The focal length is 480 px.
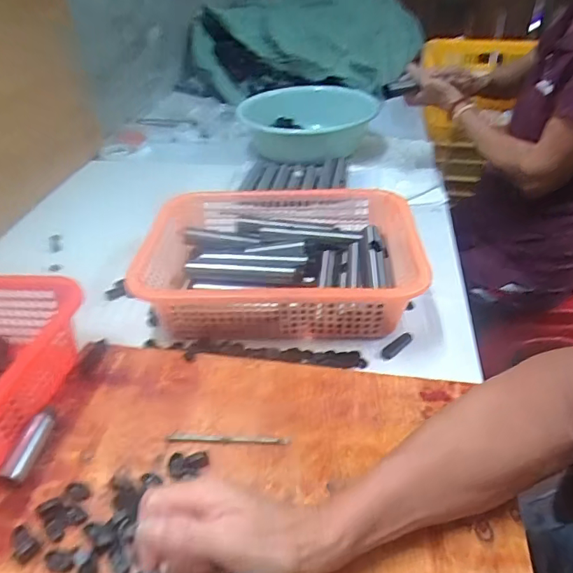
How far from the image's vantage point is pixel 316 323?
0.560 meters

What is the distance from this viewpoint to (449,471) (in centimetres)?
35.6

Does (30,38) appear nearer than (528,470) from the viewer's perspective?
No

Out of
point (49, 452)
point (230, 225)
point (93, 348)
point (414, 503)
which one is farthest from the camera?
point (230, 225)

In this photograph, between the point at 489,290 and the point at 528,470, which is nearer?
the point at 528,470

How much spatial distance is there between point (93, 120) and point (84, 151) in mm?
85

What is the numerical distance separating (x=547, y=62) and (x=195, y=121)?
0.767 meters

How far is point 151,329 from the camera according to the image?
605 millimetres

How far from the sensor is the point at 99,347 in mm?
551

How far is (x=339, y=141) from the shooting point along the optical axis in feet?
3.410

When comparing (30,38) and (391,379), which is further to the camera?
(30,38)

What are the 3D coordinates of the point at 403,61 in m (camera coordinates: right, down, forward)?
(0.391, -0.754, 1.614)

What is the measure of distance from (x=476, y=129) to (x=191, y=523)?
1.099 metres

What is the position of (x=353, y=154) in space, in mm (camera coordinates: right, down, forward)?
(147, -288, 1053)

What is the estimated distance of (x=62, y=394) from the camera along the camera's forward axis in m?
0.507

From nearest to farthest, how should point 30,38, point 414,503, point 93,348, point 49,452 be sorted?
point 414,503 → point 49,452 → point 93,348 → point 30,38

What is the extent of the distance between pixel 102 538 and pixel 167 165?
803mm

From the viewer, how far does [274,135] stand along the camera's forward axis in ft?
3.077

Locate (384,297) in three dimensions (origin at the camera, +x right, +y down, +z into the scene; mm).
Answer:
(103, 12, 504)

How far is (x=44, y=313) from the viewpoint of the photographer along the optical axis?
21.16 inches

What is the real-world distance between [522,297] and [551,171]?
0.829ft

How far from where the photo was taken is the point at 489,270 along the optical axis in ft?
3.092

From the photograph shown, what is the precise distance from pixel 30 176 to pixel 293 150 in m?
0.591
